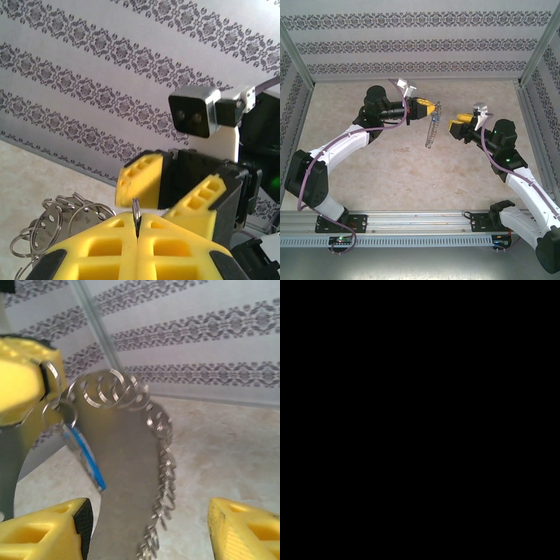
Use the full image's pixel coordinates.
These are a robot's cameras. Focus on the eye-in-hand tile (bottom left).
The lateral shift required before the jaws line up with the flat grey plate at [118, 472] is 2 cm to the left.
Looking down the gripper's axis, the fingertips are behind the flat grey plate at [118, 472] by 5 cm.
